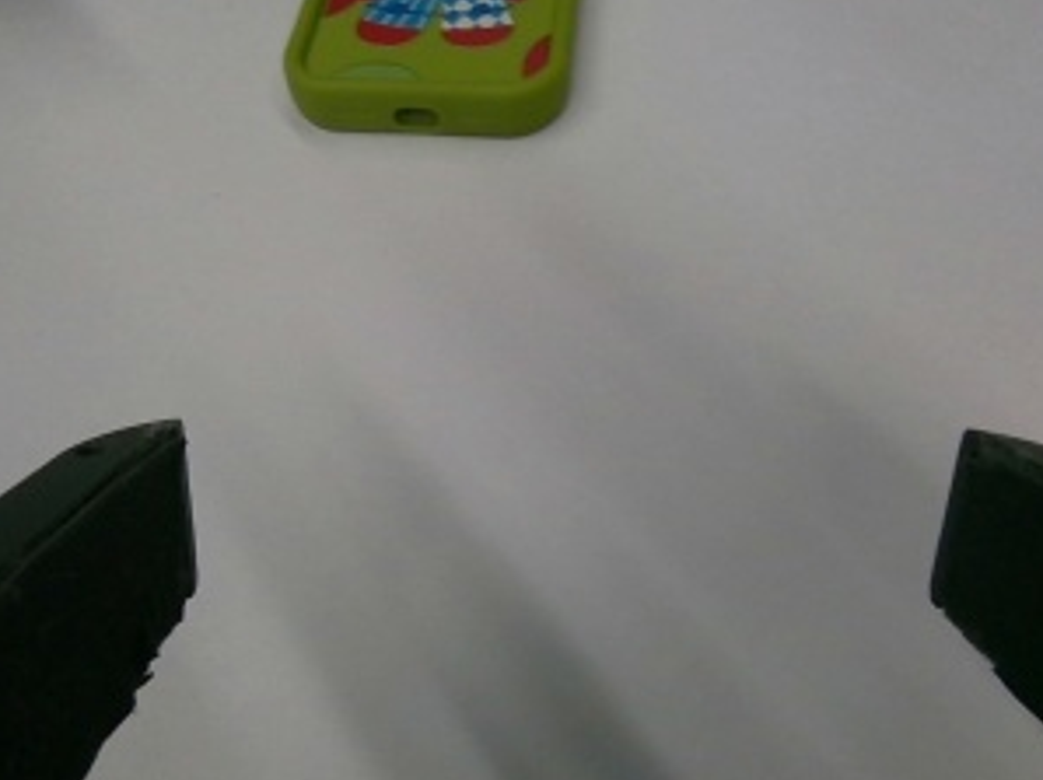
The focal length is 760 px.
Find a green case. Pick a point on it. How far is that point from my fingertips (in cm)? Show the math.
Where the fingertips would meet: at (546, 446), depth ≈ 11.2 cm
Green case: at (439, 47), depth ≈ 19.7 cm
Ahead = object depth − fingertip depth = 19.7 − 11.2 = 8.5 cm
Right of the fingertips ≈ -2.1 cm
Down from the fingertips ≈ -9.8 cm
Total distance = √(ahead² + right² + down²) = √(8.5² + (-2.1)² + (-9.8)²) = 13.1 cm
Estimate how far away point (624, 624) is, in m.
0.143
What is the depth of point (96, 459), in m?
0.078
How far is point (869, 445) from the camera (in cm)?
15.2
